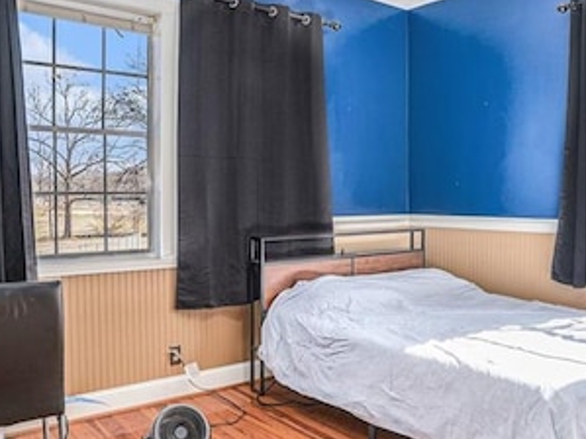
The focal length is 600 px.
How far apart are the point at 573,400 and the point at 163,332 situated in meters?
2.26

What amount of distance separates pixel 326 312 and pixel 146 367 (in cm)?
110

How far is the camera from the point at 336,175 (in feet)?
14.2

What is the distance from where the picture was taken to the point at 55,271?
3.17 m

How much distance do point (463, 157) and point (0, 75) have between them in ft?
9.86

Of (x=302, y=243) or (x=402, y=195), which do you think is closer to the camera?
(x=302, y=243)

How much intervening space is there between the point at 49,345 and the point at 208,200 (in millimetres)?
1506

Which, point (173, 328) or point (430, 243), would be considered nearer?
point (173, 328)

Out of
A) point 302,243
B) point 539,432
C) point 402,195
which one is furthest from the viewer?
point 402,195

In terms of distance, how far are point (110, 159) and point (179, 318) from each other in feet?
3.30

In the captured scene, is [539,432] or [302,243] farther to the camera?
[302,243]

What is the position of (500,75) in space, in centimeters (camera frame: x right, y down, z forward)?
(144, -100, 406)

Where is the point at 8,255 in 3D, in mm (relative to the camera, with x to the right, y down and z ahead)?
(-1355, 169, 2952)

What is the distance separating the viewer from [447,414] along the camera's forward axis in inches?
94.6

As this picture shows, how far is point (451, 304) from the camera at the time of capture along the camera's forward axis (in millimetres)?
3546

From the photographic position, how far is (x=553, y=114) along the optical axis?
3.76 m

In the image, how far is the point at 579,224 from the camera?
347cm

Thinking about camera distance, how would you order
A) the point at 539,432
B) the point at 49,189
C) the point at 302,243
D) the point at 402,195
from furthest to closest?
the point at 402,195
the point at 302,243
the point at 49,189
the point at 539,432

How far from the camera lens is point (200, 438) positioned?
2.66 metres

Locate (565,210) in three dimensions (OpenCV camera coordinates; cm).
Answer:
(165, -6, 355)

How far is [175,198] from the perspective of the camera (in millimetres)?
3564

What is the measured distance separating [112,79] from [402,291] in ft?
6.88

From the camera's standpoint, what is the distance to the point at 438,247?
4555 mm
